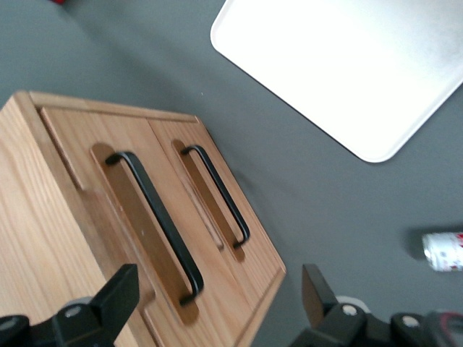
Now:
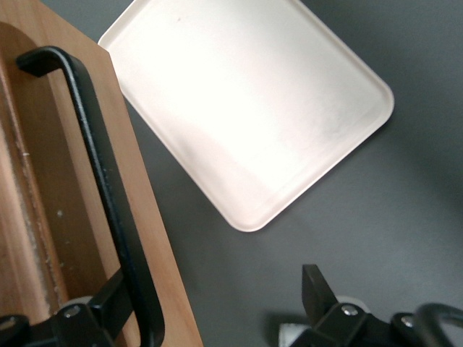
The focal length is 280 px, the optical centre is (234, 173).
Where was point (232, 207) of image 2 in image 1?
[359, 145]
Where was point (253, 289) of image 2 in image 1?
[390, 211]
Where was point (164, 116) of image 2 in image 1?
[282, 80]
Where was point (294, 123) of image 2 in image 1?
[409, 56]
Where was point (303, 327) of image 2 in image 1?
[447, 234]
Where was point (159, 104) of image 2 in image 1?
[275, 70]
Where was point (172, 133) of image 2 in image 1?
[292, 92]
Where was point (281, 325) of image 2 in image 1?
[425, 235]
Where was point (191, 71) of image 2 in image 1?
[299, 33]
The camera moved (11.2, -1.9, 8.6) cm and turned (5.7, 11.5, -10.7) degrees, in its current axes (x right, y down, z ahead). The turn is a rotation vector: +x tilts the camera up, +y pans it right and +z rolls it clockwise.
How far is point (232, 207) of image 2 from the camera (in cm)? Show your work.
In image 1: (359, 145)
Lens distortion: small
With the camera's turn undone = (359, 145) rotated by (-5.7, -11.5, 10.7) degrees = (297, 191)
Disparity in x = 297 − 232 = 65 px
Pixels from centre = 297 − 234 = 63 px
Depth = (focal length × move right − pixels from centre × move ahead) / disparity = (280 × 11.2 − 63 × 8.6) / 65 = (3136 − 541.8) / 65 = 2594.2 / 65 = 39.9 cm
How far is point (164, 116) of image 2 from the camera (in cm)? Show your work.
In image 1: (282, 80)
Lens distortion: small
With the camera's turn undone = (282, 80) rotated by (-5.7, -11.5, 10.7) degrees = (238, 116)
Disparity in x = 238 − 164 = 74 px
Pixels from centre = 238 − 234 = 4 px
Depth = (focal length × move right − pixels from centre × move ahead) / disparity = (280 × 11.2 − 4 × 8.6) / 74 = (3136 − 34.4) / 74 = 3101.6 / 74 = 41.9 cm
